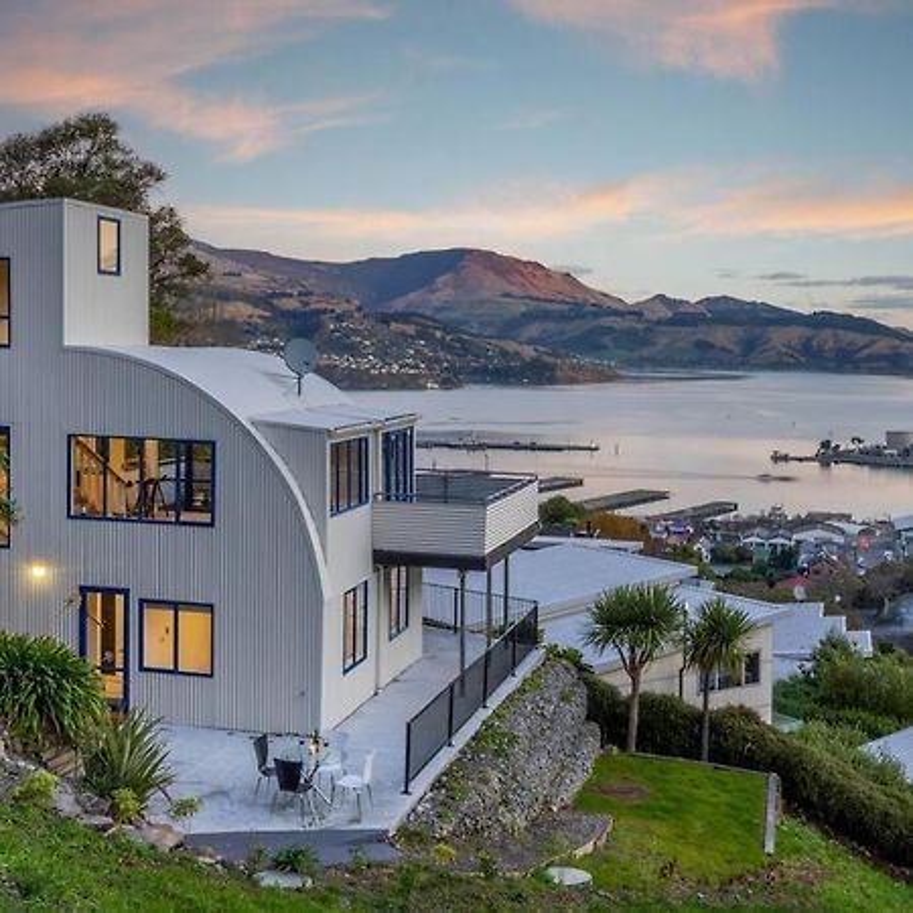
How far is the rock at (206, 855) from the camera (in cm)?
1093.0
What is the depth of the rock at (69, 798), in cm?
1115.2
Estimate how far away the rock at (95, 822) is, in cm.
1068.8
